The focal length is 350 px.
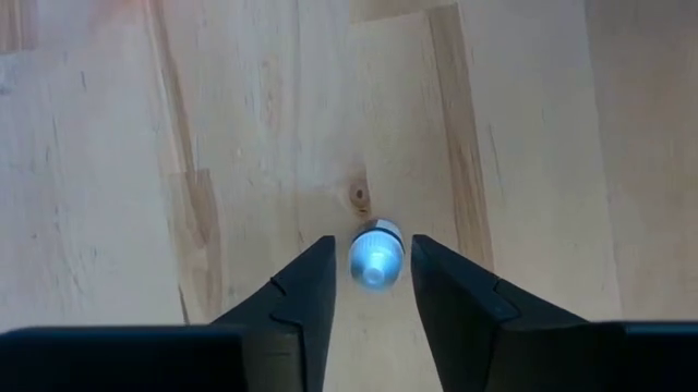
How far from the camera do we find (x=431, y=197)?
0.138 meters

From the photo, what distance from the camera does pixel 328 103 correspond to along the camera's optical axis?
14.1 cm

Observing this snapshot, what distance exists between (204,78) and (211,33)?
0.019 meters

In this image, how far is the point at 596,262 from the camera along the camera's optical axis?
5.21 inches

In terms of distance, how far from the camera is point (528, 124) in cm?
13.3

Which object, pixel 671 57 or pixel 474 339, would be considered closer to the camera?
pixel 474 339

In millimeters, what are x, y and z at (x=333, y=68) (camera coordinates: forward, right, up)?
(140, -6, 50)

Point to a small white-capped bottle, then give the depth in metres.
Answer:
[375, 254], 0.107 metres

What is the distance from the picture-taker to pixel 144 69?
14.9 centimetres

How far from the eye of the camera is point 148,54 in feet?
0.485

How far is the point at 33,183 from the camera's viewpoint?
0.516ft

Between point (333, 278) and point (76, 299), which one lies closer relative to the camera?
point (333, 278)

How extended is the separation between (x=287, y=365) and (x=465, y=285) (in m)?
0.041

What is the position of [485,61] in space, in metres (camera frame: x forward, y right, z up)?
(0.133, 0.052, 0.050)

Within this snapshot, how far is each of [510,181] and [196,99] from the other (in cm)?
13.0

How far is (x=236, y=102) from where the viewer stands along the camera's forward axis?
0.145 m

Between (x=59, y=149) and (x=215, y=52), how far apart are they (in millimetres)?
83

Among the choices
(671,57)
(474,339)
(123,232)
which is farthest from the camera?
(123,232)
